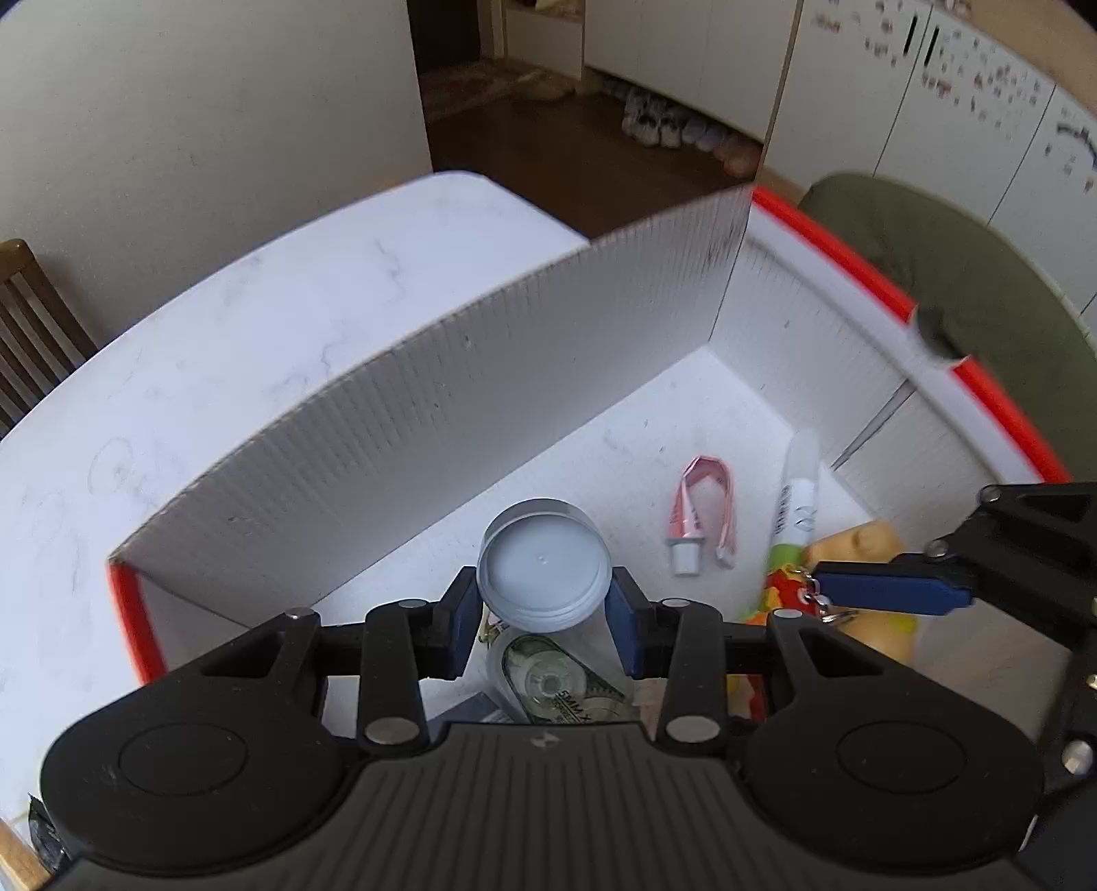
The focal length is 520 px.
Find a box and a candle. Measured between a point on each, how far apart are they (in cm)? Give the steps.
Box: pixel (480, 357), depth ~ 16.1 cm
Candle: pixel (544, 574), depth ~ 14.4 cm
Gap in the image plane ~ 6.8 cm
Depth gap = 16.1 - 14.4 = 1.7 cm
Straight-line distance = sqrt(gap in the image plane**2 + depth gap**2) = sqrt(6.8**2 + 1.7**2) = 7.0 cm
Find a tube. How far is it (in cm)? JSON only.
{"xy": [683, 521], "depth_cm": 20.0}
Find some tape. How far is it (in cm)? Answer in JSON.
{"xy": [556, 686], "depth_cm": 17.6}
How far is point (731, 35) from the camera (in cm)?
120.1
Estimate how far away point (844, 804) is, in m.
0.040
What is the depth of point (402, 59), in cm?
79.1
